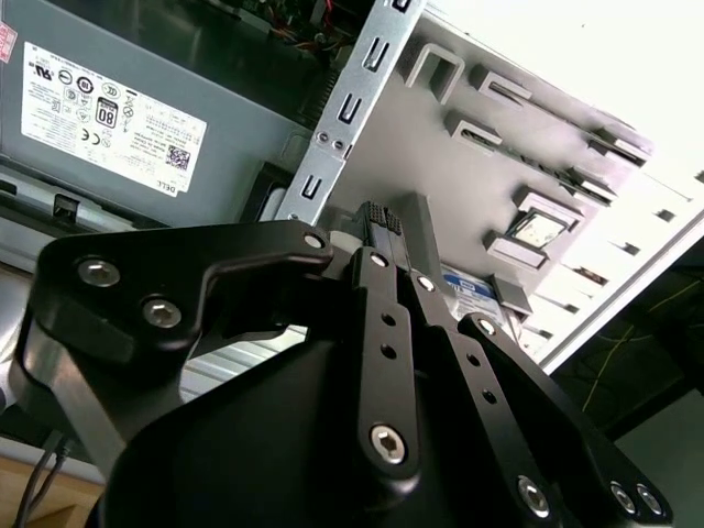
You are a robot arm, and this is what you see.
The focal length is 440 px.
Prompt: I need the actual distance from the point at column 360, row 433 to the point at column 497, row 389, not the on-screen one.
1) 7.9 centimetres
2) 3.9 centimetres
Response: 2

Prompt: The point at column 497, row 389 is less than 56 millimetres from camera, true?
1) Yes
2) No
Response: 2

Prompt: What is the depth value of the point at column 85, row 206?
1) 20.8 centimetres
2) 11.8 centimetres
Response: 1

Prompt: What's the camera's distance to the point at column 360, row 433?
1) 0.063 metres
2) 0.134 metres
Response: 1

